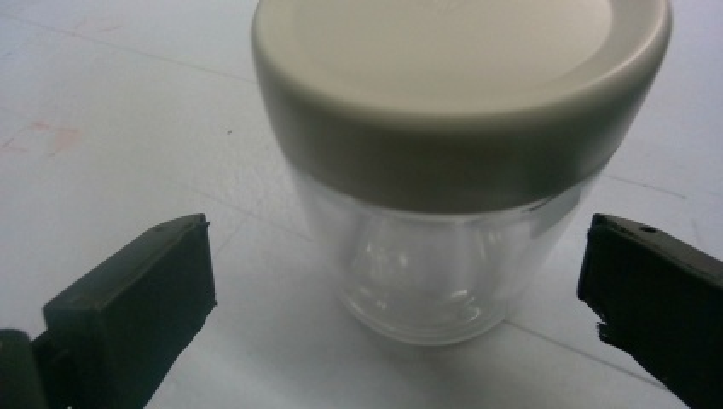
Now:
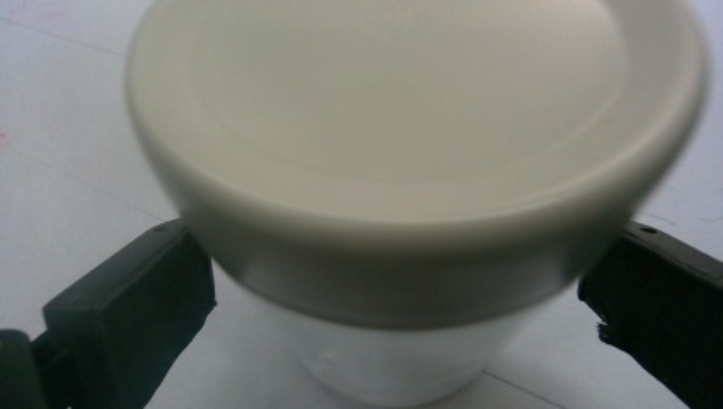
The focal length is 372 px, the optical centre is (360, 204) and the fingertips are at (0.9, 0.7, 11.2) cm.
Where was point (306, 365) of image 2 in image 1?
[343, 302]
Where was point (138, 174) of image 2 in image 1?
[194, 160]
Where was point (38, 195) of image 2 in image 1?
[109, 179]
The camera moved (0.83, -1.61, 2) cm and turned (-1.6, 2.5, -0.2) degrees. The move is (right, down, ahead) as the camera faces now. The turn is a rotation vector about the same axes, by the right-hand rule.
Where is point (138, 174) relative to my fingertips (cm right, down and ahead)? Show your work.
In image 1: (194, 160)
Lens distortion: small
Corrected for the turn = (194, 160) rotated by (1.6, -2.5, 0.2) degrees = (174, 148)
Shift in x = 174 - 138 = 36 px
Pixels from centre = 174 - 360 = -186 px
Depth = (focal length × move right - pixels from centre × move ahead) / shift = (372 × 0.83 - (-186) × 2) / 36 = (308.76 - (-372)) / 36 = 680.76 / 36 = 18.9 cm
Right of the camera = (x - centre x) × depth / focal length = (138 - 360) × 18.9 / 372 = -11.3 cm
Down from the camera = (y - centre y) × depth / focal length = (174 - 204) × 18.9 / 372 = -1.5 cm
Offset = (right, down, depth) - fingertips = (-11.3, -1.5, 18.9) - (0.9, 0.7, 11.2) = (-12.2, -2.2, 7.7) cm
Between the fingers? no
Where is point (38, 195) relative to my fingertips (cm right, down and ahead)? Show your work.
In image 1: (109, 179)
Lens distortion: small
Corrected for the turn = (109, 179) rotated by (1.6, -2.5, 0.2) degrees = (84, 167)
Shift in x = 84 - 38 = 46 px
Pixels from centre = 84 - 360 = -276 px
Depth = (focal length × move right - pixels from centre × move ahead) / shift = (372 × 0.83 - (-276) × 2) / 46 = (308.76 - (-552)) / 46 = 860.76 / 46 = 18.7 cm
Right of the camera ≈ -16.4 cm
Down from the camera ≈ -0.5 cm
Offset = (right, down, depth) - fingertips = (-16.4, -0.5, 18.7) - (0.9, 0.7, 11.2) = (-17.3, -1.2, 7.5) cm
Between the fingers? no
